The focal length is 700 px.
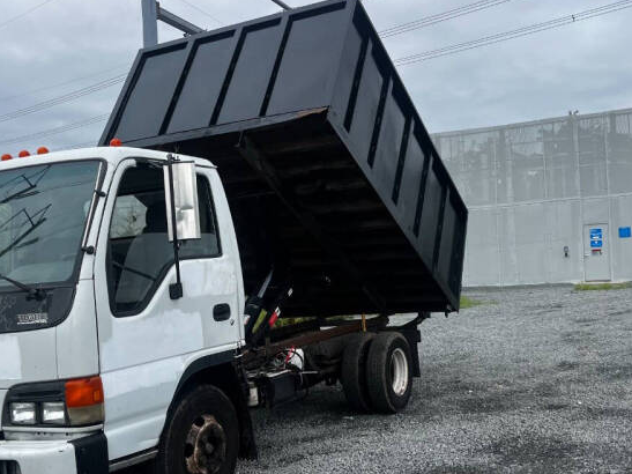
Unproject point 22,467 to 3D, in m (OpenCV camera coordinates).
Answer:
(-1.50, 1.18, 3.64)

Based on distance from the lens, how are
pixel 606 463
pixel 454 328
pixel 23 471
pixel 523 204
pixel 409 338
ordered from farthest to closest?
pixel 523 204, pixel 454 328, pixel 409 338, pixel 606 463, pixel 23 471

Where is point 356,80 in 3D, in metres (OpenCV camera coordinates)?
(0.35, -1.34, 6.05)

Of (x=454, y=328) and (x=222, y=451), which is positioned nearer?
(x=222, y=451)

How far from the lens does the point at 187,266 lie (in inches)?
186

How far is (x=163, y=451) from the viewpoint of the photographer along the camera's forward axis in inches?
169

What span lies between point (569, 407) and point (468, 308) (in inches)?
496

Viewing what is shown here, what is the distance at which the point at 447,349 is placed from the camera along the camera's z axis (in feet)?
38.9

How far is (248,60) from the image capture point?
607cm

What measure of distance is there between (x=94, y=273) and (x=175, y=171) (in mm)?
763

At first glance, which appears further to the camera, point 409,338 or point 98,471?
point 409,338

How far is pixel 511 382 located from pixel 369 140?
4.28 m

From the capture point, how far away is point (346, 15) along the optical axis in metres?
5.87

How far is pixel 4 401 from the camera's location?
3815 mm

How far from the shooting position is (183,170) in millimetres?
4257

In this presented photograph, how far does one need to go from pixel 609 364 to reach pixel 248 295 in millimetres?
5753

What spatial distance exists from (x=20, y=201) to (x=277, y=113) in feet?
6.60

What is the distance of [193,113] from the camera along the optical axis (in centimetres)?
604

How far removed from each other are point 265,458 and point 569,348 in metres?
7.03

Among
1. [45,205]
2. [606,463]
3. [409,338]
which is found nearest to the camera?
[45,205]

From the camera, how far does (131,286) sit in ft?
14.1

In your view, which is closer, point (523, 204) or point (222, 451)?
point (222, 451)

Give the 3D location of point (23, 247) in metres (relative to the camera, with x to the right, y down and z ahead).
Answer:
(-1.70, 0.07, 4.20)
